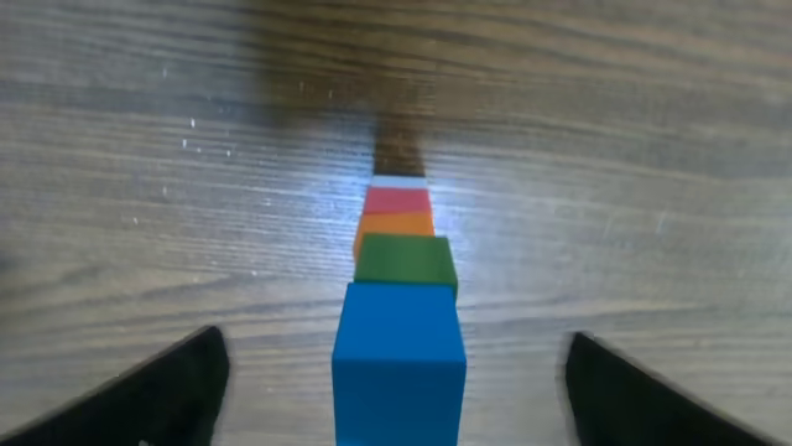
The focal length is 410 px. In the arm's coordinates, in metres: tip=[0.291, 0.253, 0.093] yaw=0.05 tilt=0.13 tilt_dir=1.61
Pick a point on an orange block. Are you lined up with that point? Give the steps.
Orange block: at (413, 223)
Going straight down, the gripper lands at: (395, 351)
Error right in the image ≈ 0.006 m
Error up in the image ≈ 0.016 m
Image right, in the arm's axes = (cos(yaw), sin(yaw)) = (cos(0.05), sin(0.05)) = (0.999, 0.050)
Image up, in the arm's axes = (-sin(yaw), cos(yaw)) = (-0.050, 0.999)
Move = error right · image right + error up · image up = 0.006 · (0.999, 0.050) + 0.016 · (-0.050, 0.999) = (0.005, 0.016) m
Target = tip + move = (0.291, 0.253) + (0.005, 0.016) = (0.296, 0.269) m
Length of the move = √(0.005² + 0.016²) = 0.017 m
Lined up (within 0.02 m)? 0.017 < 0.02, so yes
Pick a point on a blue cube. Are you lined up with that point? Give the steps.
Blue cube: at (400, 363)
Going straight down, the gripper lands at: (395, 351)
Error right in the image ≈ 0.001 m
Error up in the image ≈ 0.009 m (measured in the arm's xy plane; from this camera angle, the point appears below the landing spot)
Image right, in the arm's axes = (cos(yaw), sin(yaw)) = (cos(0.05), sin(0.05)) = (0.999, 0.050)
Image up, in the arm's axes = (-sin(yaw), cos(yaw)) = (-0.050, 0.999)
Move = error right · image right + error up · image up = 0.001 · (0.999, 0.050) + 0.009 · (-0.050, 0.999) = (0.001, 0.009) m
Target = tip + move = (0.291, 0.253) + (0.001, 0.009) = (0.292, 0.262) m
Length of the move = √(0.001² + 0.009²) = 0.009 m
Lined up (within 0.02 m)? 0.009 < 0.02, so yes
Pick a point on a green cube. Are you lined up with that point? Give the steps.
Green cube: at (400, 259)
Going straight down, the gripper lands at: (395, 351)
Error right in the image ≈ 0.001 m
Error up in the image ≈ 0.014 m
Image right, in the arm's axes = (cos(yaw), sin(yaw)) = (cos(0.05), sin(0.05)) = (0.999, 0.050)
Image up, in the arm's axes = (-sin(yaw), cos(yaw)) = (-0.050, 0.999)
Move = error right · image right + error up · image up = 0.001 · (0.999, 0.050) + 0.014 · (-0.050, 0.999) = (0.000, 0.014) m
Target = tip + move = (0.291, 0.253) + (0.000, 0.014) = (0.291, 0.267) m
Length of the move = √(0.000² + 0.014²) = 0.014 m
Lined up (within 0.02 m)? 0.014 < 0.02, so yes
